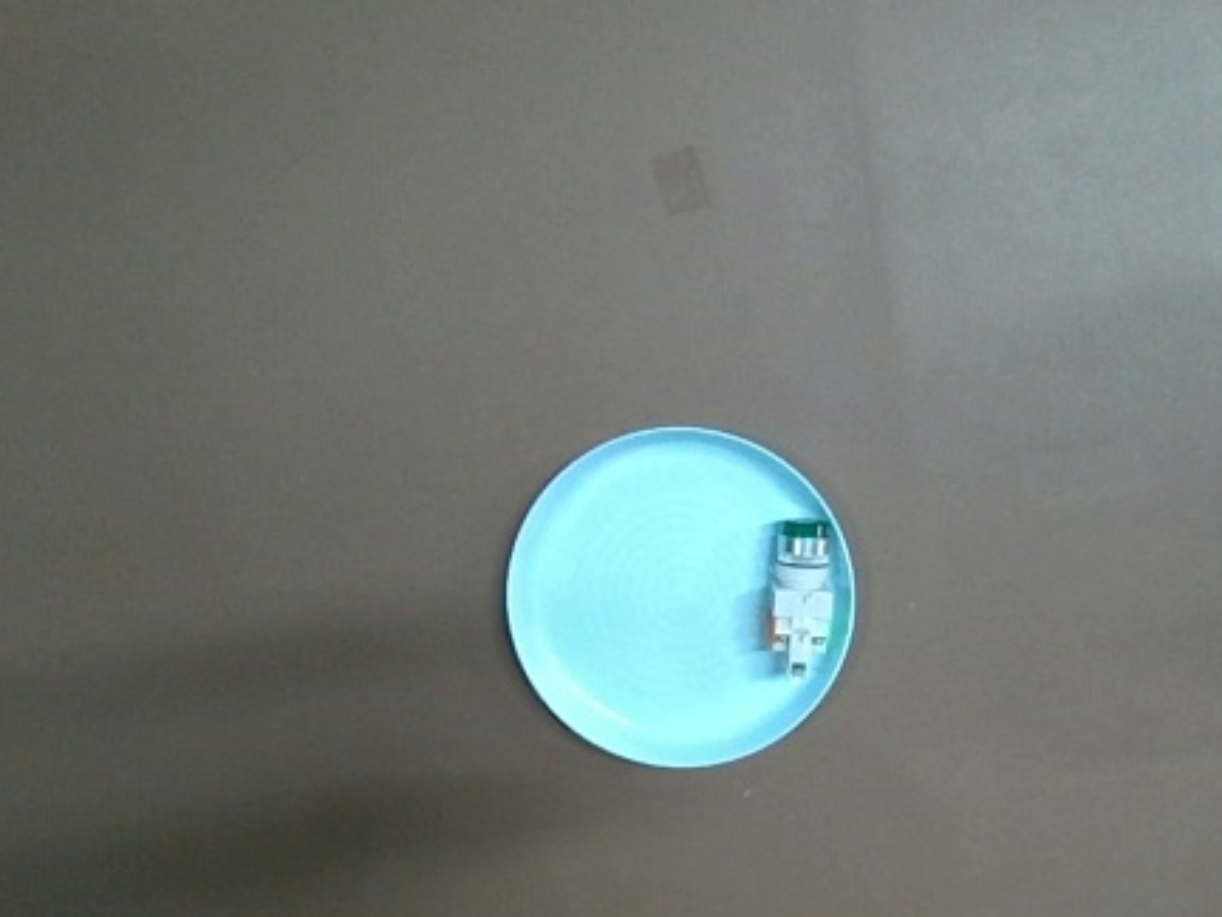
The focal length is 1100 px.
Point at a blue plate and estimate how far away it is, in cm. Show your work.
Location: (646, 547)
Opposite edges: (507, 597), (852, 597)
Span in pixels = 852 − 507 = 345 px
True span ≈ 18.5 cm
Depth = focal length × true span ÷ span in pixels = 1100 × 18.5 ÷ 345 = 59.0 cm
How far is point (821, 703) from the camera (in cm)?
61.3
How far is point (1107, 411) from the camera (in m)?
0.580
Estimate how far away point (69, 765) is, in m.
0.615
